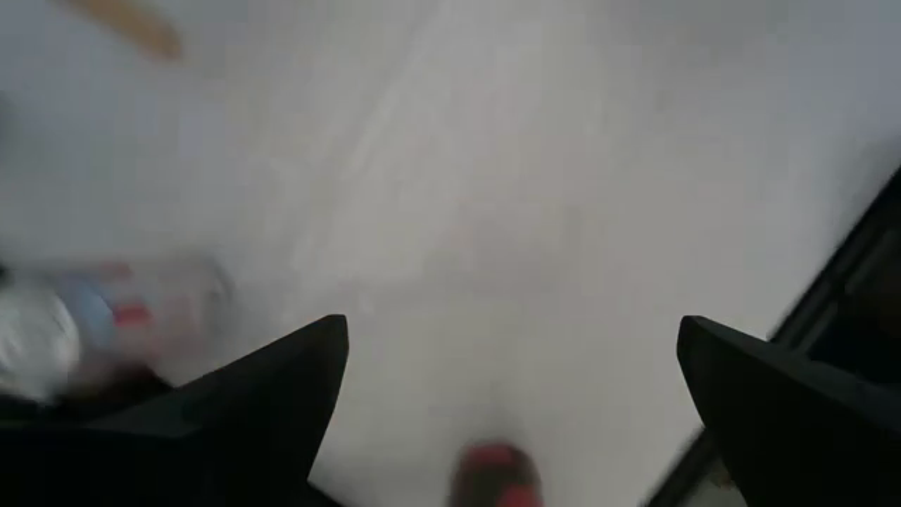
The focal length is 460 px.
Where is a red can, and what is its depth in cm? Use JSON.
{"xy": [496, 479], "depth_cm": 29.5}
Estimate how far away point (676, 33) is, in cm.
29.9
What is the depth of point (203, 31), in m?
0.32
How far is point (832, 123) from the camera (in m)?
0.30
